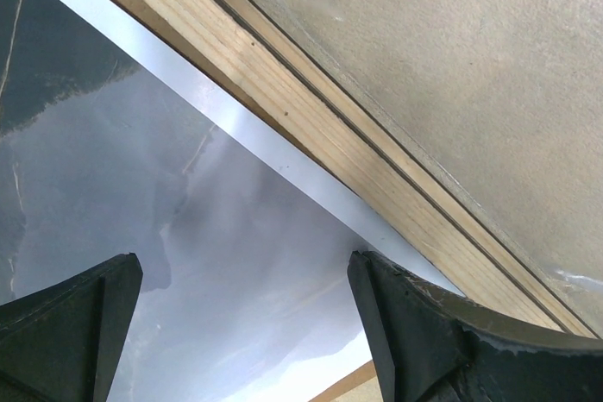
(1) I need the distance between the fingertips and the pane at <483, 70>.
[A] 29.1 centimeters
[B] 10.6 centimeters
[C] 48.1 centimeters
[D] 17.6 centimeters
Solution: B
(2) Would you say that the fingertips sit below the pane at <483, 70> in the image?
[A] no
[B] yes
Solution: B
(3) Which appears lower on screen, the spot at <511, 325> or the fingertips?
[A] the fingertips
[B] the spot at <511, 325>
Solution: B
